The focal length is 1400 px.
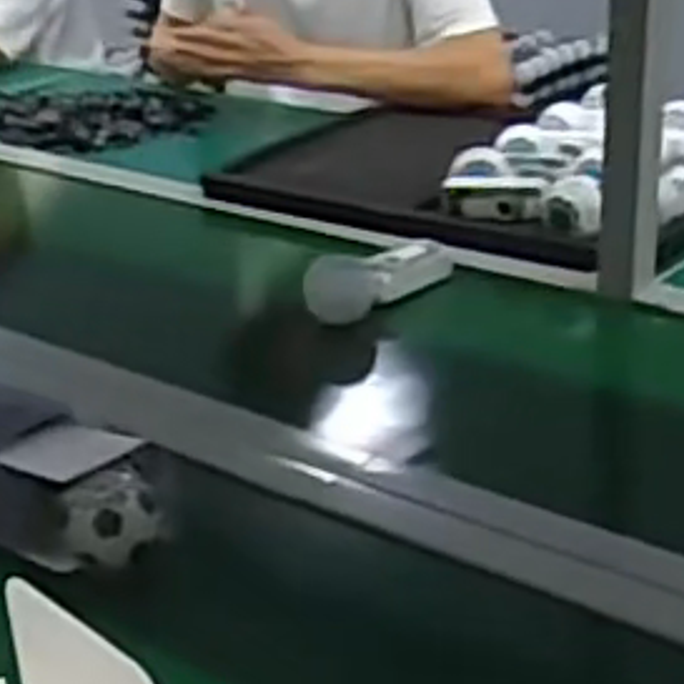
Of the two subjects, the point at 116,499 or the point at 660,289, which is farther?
the point at 660,289

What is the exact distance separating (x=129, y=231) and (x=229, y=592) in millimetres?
1231

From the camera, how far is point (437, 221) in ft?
4.674

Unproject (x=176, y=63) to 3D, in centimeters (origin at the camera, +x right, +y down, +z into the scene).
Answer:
(-21.0, -35.0, 181.8)

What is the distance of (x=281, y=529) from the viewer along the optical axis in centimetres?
93.5

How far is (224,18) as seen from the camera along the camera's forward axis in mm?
1811

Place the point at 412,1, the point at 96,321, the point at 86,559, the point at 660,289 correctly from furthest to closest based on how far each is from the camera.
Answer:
the point at 96,321 > the point at 412,1 > the point at 660,289 > the point at 86,559

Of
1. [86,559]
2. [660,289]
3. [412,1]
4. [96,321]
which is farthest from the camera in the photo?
[96,321]

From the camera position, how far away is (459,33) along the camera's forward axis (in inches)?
72.13

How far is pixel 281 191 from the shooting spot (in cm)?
152.4

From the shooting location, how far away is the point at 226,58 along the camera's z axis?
1.804 metres

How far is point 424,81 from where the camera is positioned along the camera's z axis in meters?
1.851

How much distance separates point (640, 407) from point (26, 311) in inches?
52.27

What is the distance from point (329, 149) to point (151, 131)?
324 millimetres

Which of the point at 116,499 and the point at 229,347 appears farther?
the point at 229,347

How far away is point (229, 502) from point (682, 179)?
2.238 ft

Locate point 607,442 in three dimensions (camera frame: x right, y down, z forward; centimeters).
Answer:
(24.3, 9.2, 128.0)

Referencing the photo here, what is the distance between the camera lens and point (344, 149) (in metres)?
1.574

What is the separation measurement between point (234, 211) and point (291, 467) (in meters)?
0.616

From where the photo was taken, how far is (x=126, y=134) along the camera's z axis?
1804 mm

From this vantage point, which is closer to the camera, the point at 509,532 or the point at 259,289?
the point at 509,532

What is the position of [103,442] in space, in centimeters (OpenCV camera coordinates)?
(-15.7, 6.6, 92.1)

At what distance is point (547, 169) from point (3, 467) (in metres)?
0.707
